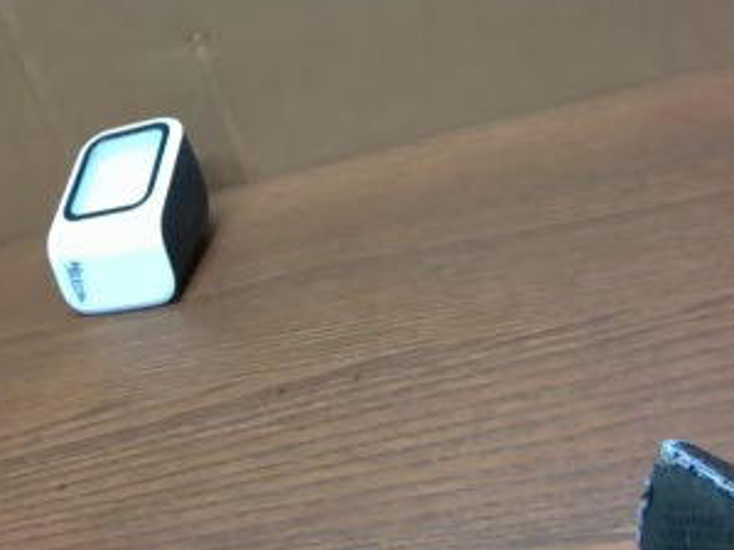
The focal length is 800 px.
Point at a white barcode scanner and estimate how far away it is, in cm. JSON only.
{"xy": [126, 234], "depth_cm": 51.5}
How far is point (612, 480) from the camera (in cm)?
29.6
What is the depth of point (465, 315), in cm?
41.3
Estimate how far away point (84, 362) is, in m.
0.50
